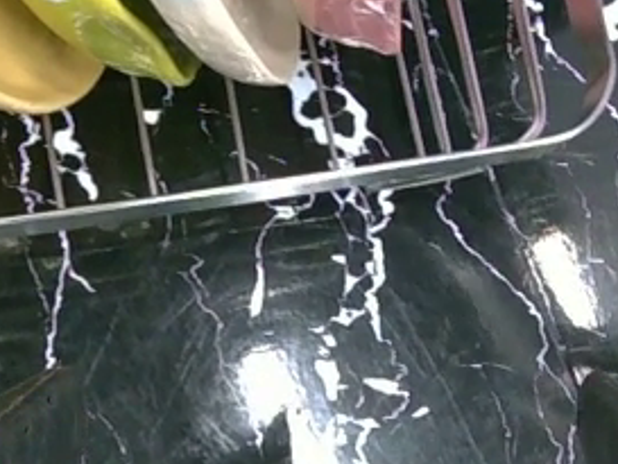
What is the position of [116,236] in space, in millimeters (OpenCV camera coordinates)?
(-66, 2, 306)

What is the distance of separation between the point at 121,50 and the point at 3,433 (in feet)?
0.40

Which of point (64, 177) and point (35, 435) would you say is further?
point (64, 177)

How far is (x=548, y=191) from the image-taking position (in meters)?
0.34

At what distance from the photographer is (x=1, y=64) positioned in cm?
20.4

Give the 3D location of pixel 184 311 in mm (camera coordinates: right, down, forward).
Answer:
(-43, 28, 305)

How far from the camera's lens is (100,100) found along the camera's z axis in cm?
31.4

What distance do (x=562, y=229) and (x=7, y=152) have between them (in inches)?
7.99

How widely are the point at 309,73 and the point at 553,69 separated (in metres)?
0.10

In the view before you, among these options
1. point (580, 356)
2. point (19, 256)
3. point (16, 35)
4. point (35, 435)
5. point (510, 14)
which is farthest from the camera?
point (510, 14)

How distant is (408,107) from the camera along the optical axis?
334 mm

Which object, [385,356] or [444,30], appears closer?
[385,356]

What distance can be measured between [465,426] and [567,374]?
4.5cm

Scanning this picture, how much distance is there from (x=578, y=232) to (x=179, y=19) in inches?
7.90

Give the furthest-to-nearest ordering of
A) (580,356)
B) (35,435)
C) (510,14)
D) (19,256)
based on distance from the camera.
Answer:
(510,14)
(580,356)
(19,256)
(35,435)

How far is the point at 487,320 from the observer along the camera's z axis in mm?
323

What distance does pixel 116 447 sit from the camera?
0.958ft

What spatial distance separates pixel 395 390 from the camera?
311 mm

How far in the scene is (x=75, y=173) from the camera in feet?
1.01

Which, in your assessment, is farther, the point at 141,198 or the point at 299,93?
the point at 299,93

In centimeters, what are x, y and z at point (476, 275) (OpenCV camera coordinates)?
(6.2, 1.6, 32.5)

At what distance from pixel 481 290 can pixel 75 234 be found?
146 mm

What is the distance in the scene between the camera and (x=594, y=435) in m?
0.14
